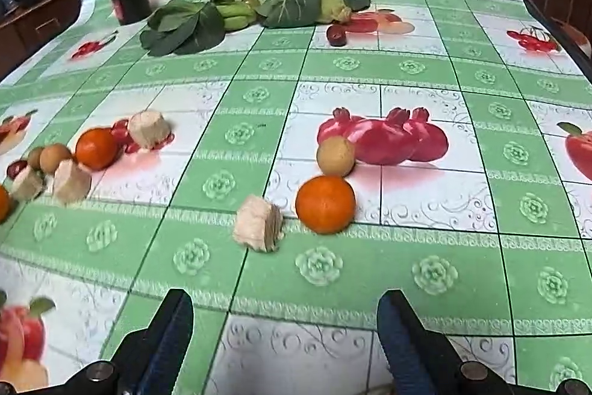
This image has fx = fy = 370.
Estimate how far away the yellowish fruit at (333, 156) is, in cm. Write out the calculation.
Real span ≈ 2.3 cm
Edges: (316, 156), (355, 156)
Span in pixels = 355 − 316 = 39 px
Depth = focal length × real span / span in pixels = 370 × 2.3 / 39 = 21.8 cm
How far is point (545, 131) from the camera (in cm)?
22.7
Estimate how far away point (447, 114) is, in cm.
25.0
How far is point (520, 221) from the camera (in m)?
0.18
